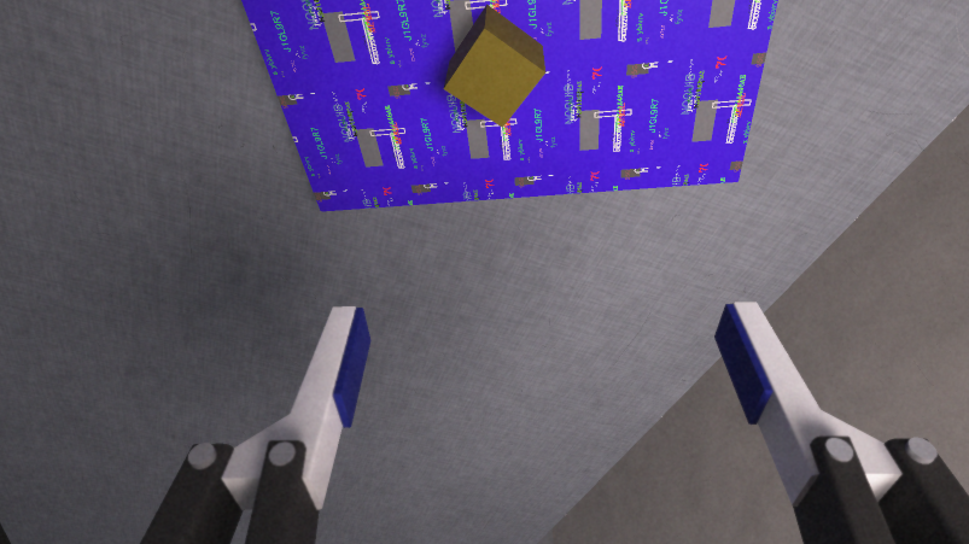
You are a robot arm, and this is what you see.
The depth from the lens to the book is 27.8 cm.
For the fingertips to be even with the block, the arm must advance 12.7 cm.
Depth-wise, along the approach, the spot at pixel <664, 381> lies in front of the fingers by 17.0 cm.
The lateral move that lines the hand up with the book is 3.2 cm right.
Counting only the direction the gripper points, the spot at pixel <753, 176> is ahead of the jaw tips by 16.7 cm.
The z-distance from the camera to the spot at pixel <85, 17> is 25.8 cm.
